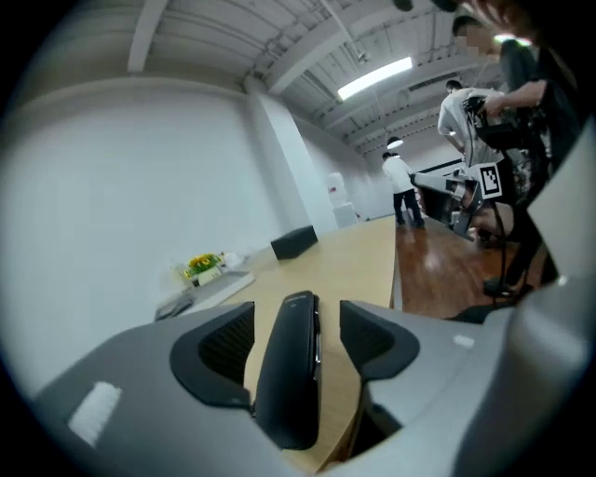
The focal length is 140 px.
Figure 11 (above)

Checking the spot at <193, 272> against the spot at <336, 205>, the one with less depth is the spot at <193, 272>.
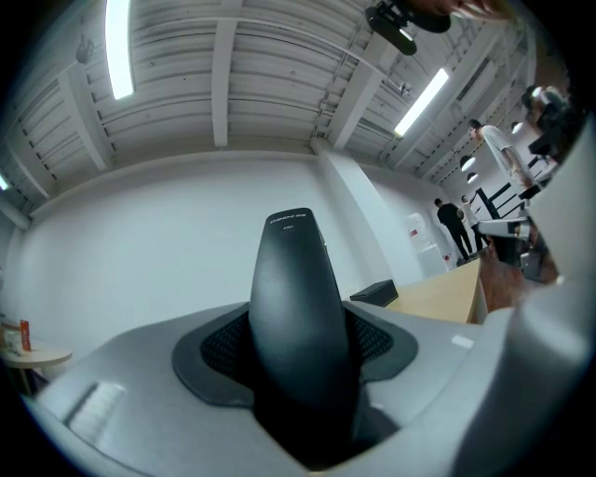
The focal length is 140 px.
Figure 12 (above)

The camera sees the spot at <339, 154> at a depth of 184 centimetres.
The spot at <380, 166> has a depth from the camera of 250 centimetres.
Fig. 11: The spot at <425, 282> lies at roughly 110 centimetres from the camera.
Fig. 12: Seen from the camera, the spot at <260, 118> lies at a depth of 146 centimetres.
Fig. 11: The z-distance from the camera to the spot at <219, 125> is 104 centimetres.
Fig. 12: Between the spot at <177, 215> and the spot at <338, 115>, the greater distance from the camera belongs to the spot at <338, 115>.
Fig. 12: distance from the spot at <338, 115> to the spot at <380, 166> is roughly 150 centimetres
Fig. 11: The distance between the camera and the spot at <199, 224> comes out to 87 centimetres.
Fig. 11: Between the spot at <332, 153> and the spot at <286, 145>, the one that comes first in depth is the spot at <286, 145>.
